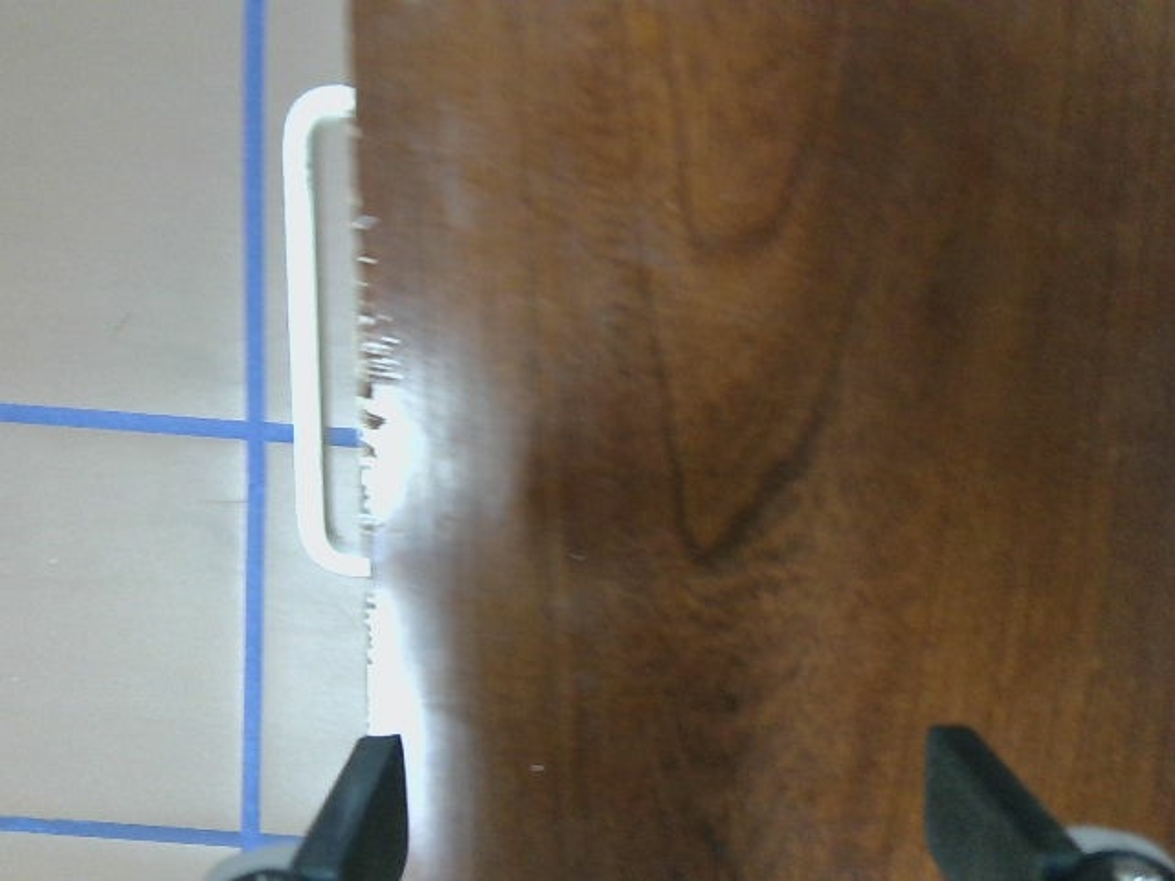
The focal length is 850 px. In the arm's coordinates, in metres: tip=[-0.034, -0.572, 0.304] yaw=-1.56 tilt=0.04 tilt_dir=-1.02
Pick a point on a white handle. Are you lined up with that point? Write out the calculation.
White handle: at (305, 333)
Where the gripper would land: (634, 645)
Gap right in the image ≈ -0.156 m
Gap up in the image ≈ 0.092 m
Image right, in the arm's axes = (cos(yaw), sin(yaw)) = (cos(-1.56), sin(-1.56)) = (0.011, -1.000)
Image up, in the arm's axes = (-sin(yaw), cos(yaw)) = (1.000, 0.011)
Move = gap right × image right + gap up × image up = -0.156 × (0.011, -1.000) + 0.092 × (1.000, 0.011) = (0.090, 0.157) m
Target = tip + move = (-0.034, -0.572) + (0.090, 0.157) = (0.056, -0.415) m
Distance to move = √(0.090² + 0.157²) = 0.181 m
Lined up (within 0.02 m)? 0.181 ≥ 0.02, so no
